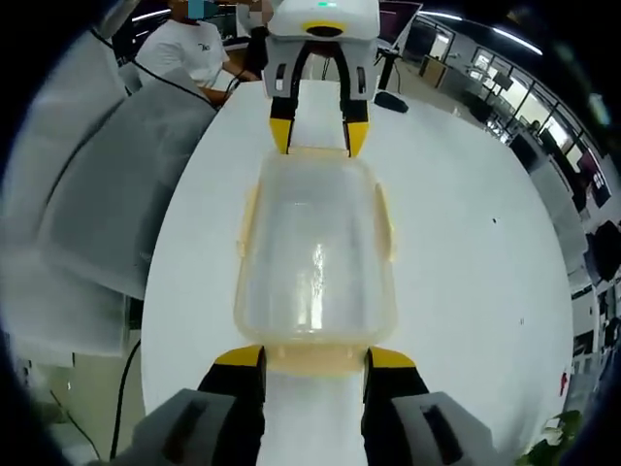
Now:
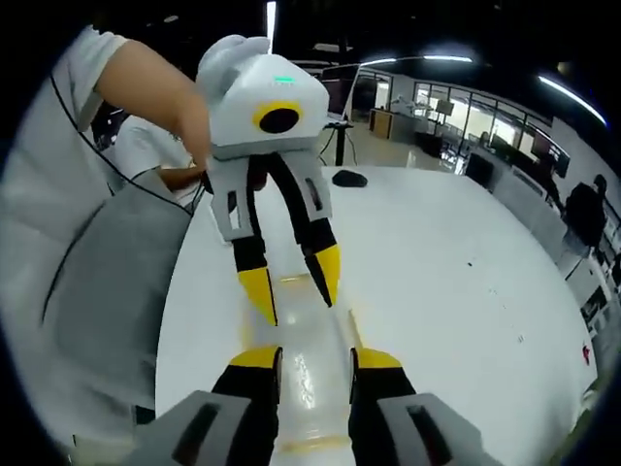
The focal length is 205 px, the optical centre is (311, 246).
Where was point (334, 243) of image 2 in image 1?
[365, 121]
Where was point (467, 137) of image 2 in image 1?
[518, 117]
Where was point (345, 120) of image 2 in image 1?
[396, 50]
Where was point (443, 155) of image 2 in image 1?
[490, 124]
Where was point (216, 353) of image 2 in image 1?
[217, 239]
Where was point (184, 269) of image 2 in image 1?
[201, 158]
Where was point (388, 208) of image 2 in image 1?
[424, 139]
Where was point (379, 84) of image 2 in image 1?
[439, 36]
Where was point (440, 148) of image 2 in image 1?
[488, 115]
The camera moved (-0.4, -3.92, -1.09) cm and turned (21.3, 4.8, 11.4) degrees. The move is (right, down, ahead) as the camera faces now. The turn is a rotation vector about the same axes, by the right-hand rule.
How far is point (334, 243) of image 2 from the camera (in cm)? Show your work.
In image 1: (365, 121)
Lens distortion: too large to triangulate
Depth by eye ≈ 16.2 cm
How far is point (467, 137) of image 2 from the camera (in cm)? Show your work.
In image 1: (518, 117)
Lens distortion: too large to triangulate
Depth by eye ≈ 316.4 cm
